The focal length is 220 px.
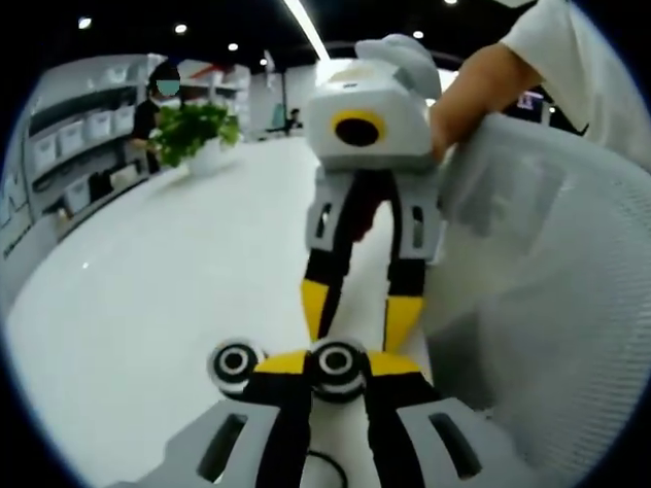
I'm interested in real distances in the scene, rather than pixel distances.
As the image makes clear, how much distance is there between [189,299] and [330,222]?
0.541 feet

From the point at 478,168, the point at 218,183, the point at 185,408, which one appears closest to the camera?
the point at 185,408

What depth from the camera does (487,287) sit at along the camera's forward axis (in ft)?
0.46

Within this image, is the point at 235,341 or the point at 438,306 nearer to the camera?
the point at 235,341

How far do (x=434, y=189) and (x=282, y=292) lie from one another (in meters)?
0.15

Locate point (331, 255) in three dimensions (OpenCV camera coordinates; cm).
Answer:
(0.4, 0.8, 14.5)

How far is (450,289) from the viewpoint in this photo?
0.581 ft

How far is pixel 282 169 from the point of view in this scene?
2.077 feet

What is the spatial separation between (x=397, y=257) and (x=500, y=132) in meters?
0.18

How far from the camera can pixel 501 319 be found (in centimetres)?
11.7

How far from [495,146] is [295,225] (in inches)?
10.64

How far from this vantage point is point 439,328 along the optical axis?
17.0 centimetres

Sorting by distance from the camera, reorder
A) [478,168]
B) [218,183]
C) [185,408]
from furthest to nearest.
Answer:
[218,183] > [478,168] > [185,408]

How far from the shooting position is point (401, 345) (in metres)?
0.14

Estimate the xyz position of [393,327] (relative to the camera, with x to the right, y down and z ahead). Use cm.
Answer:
(4.0, 5.0, 11.8)

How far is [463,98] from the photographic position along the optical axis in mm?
160

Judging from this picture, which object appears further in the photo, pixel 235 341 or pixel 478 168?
pixel 478 168

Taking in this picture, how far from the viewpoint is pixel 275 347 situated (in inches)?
5.80

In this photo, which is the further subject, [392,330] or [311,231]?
[311,231]

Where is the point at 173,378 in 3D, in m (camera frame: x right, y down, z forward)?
(-0.118, 0.102, 0.114)

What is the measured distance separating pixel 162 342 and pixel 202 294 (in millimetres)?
67

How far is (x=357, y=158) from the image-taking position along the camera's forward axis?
0.408 feet

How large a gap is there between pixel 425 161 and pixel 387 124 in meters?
0.04
